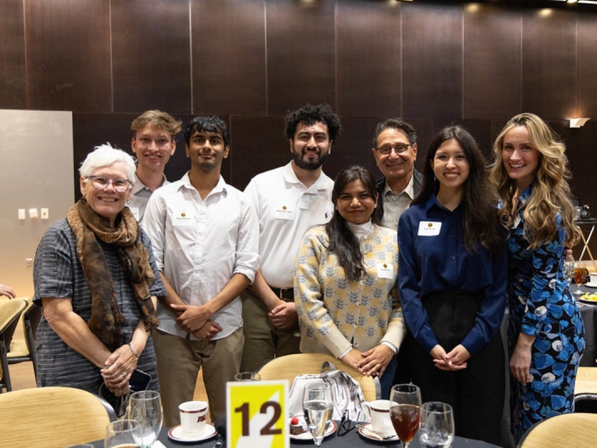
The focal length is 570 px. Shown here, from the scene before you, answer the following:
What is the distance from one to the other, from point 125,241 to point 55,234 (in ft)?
0.84

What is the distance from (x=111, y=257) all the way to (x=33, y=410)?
622 millimetres

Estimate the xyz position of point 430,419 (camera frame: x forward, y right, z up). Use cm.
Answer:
(138, 32, -48)

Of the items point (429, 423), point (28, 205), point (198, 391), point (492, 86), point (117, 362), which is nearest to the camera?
point (429, 423)

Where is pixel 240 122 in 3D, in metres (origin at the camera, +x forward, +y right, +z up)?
(7.46, -0.76, 1.33)

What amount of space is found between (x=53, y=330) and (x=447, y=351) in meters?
1.63

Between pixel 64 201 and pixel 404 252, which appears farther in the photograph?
pixel 64 201

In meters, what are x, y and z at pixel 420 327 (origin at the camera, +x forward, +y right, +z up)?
(2.46, 0.53, -0.45)

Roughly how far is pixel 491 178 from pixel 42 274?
1.97 m

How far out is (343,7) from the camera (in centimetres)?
777

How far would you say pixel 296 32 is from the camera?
7.61 meters

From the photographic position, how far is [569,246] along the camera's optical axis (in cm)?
253

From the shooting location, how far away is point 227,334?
9.73 ft

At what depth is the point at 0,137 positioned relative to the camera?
21.8 feet

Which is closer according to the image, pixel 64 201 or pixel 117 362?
pixel 117 362

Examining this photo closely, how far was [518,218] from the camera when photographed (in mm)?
2474

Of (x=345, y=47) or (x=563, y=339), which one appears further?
(x=345, y=47)

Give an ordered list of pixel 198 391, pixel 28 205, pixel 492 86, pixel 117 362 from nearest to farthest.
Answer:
1. pixel 117 362
2. pixel 198 391
3. pixel 28 205
4. pixel 492 86

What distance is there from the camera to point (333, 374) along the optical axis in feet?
6.70

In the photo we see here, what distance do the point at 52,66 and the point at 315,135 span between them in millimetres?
5000

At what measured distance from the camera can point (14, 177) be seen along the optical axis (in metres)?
6.67

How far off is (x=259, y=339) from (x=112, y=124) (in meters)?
4.80

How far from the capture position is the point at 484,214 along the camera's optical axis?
2.46m
